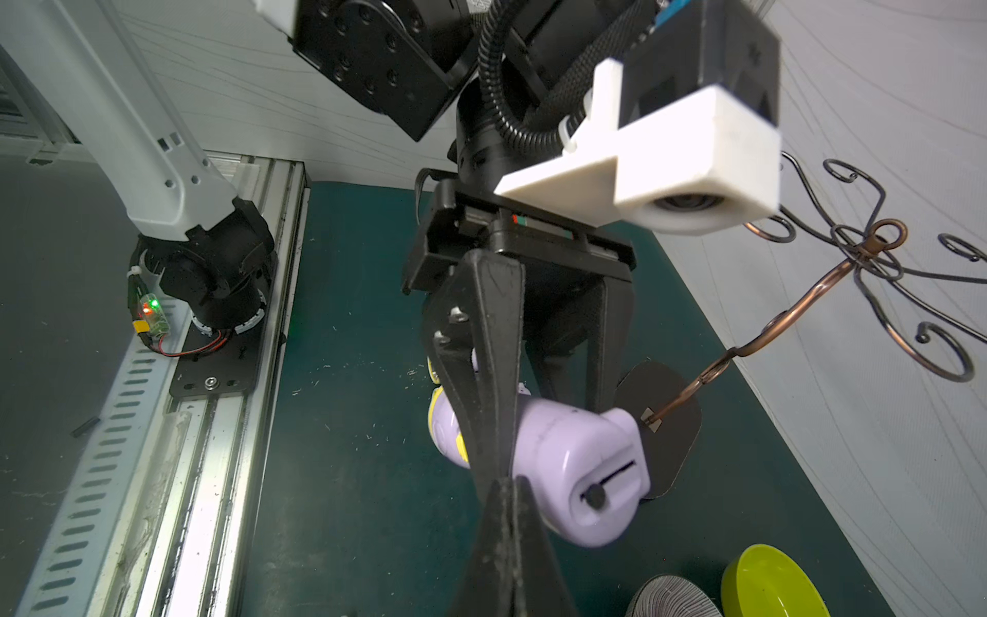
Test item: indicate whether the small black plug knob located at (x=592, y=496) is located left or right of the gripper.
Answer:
right
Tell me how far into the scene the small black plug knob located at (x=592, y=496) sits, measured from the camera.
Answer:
about 100 millimeters
